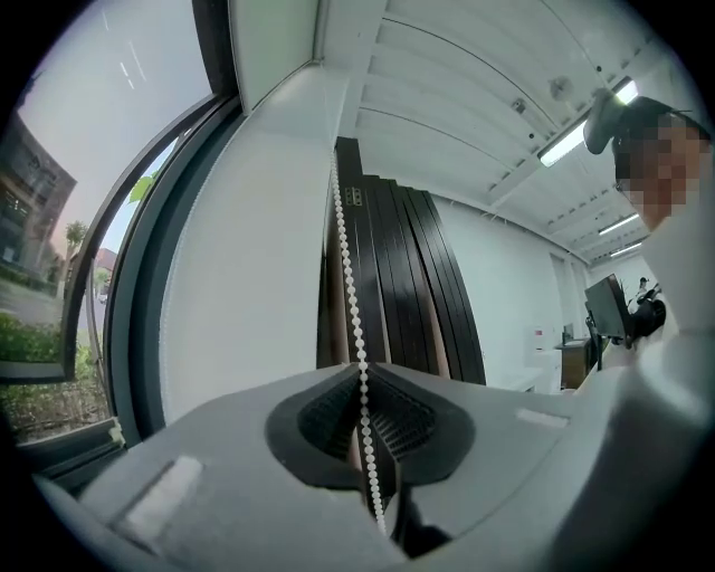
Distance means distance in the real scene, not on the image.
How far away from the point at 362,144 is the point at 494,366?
2.533 meters

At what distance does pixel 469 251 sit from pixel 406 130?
1391 millimetres

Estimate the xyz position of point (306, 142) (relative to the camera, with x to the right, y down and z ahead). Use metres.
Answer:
(-0.114, -0.308, 0.295)

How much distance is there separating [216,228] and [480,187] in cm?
252.5

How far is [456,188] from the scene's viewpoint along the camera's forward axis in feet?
5.530

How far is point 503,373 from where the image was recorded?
51.84 inches

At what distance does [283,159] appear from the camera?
0.273 metres

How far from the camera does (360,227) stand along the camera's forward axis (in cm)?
31.4

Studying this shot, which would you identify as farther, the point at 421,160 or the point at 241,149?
the point at 421,160

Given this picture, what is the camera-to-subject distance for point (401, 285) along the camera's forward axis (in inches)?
16.47

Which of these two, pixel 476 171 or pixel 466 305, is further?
pixel 476 171

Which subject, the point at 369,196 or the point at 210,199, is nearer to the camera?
the point at 210,199

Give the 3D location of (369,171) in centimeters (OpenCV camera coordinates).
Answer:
(10.7, -116.5, 155.8)

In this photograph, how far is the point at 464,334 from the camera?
1.376ft

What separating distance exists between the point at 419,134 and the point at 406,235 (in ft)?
4.783

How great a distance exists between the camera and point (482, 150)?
119.1 centimetres

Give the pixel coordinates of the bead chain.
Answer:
(346, 258)

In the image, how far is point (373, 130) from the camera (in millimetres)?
1179
